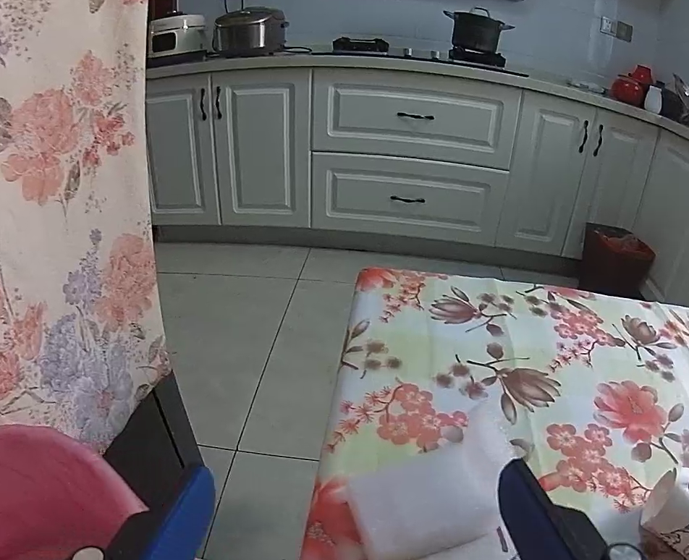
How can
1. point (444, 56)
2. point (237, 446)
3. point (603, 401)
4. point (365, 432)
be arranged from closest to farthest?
point (365, 432) < point (603, 401) < point (237, 446) < point (444, 56)

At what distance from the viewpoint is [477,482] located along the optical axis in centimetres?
21.8

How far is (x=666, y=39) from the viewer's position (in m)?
1.492

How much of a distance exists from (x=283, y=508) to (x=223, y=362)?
20.36 inches

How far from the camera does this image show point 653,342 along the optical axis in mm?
398

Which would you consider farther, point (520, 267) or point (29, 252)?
point (520, 267)

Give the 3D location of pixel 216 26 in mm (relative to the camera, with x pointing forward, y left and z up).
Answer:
(1524, 500, 1028)

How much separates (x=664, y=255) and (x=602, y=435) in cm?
144.7

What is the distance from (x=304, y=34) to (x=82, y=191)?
1.780 meters

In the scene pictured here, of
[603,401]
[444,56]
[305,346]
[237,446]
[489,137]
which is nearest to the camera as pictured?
[603,401]

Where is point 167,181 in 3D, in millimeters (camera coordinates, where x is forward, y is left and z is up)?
(1741, 732, 429)

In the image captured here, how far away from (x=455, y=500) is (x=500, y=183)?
1.553m

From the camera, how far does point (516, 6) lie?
5.461ft

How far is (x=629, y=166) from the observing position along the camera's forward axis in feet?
4.787

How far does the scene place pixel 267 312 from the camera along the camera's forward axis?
57.75 inches

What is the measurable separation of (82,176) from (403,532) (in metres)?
0.449

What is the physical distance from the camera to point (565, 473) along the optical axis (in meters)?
0.266

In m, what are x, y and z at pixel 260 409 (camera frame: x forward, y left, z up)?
(1.104, 0.218, -0.329)

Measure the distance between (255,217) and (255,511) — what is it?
1215 millimetres

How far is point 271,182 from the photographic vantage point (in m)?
1.705

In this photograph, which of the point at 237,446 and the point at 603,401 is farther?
the point at 237,446

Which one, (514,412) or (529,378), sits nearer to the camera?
(514,412)

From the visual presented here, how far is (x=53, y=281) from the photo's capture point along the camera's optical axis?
379 millimetres
